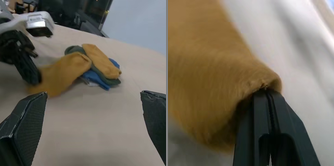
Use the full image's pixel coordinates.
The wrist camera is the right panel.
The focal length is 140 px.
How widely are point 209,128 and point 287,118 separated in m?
0.04

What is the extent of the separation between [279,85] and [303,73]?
105 mm

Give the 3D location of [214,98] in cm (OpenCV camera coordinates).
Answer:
(-1.9, 0.8, 7.0)

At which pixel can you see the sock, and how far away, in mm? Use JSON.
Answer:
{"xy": [203, 69], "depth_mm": 76}

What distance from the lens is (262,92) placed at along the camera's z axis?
74 mm

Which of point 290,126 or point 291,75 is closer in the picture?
point 290,126

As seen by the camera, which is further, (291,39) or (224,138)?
(291,39)

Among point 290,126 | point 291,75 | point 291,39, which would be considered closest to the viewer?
point 290,126

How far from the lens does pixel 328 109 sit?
182 mm

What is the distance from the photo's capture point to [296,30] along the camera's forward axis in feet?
0.75

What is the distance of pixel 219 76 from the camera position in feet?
0.24

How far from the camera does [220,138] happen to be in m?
0.07

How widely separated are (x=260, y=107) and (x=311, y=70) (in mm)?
162

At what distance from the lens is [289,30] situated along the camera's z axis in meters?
0.21

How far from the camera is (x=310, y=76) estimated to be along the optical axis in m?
0.19

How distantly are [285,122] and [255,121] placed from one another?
0.045 ft

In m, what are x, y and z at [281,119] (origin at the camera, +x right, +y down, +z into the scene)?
(0.014, 0.017, 0.062)

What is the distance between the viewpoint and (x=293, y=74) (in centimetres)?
16.6
